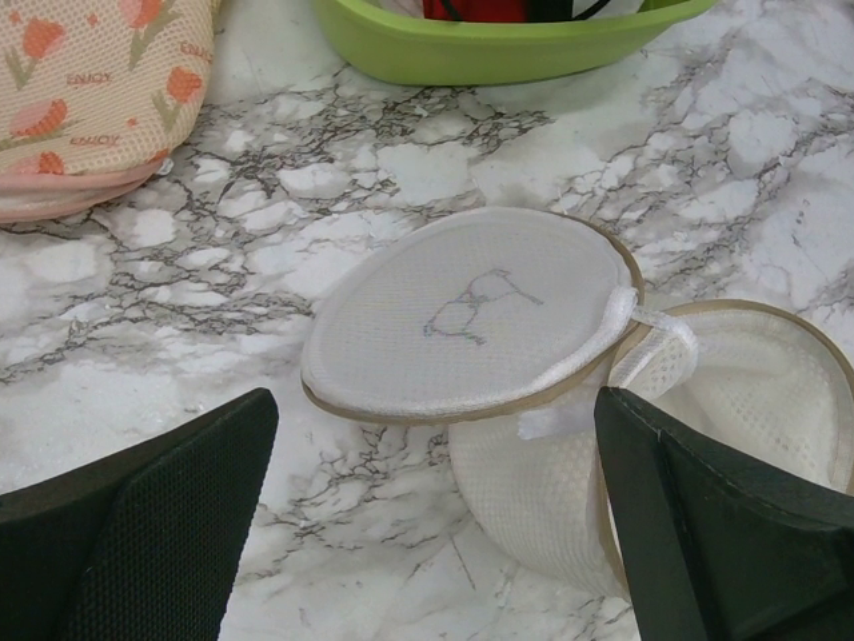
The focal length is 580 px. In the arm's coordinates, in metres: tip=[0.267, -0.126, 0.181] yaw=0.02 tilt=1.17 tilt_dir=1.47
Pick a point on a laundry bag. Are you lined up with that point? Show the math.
Laundry bag: at (47, 90)
Where the gripper would land if lowered vertically: (391, 429)
Gap right in the picture ~ -0.169 m
Gap up in the picture ~ 0.173 m
Picture right, in the arm's axes = (cos(yaw), sin(yaw)) = (cos(0.02), sin(0.02)) = (1.000, 0.020)
Picture up, in the arm's axes = (-sin(yaw), cos(yaw)) = (-0.020, 1.000)
Move = gap right * picture right + gap up * picture up = -0.169 * (1.000, 0.020) + 0.173 * (-0.020, 1.000) = (-0.172, 0.170) m
Target = tip + move = (0.267, -0.126) + (-0.172, 0.170) = (0.095, 0.044) m
Distance to move = sqrt((-0.172)**2 + 0.170**2) = 0.242 m
Lined up (within 0.02 m)? 0.242 >= 0.02, so no
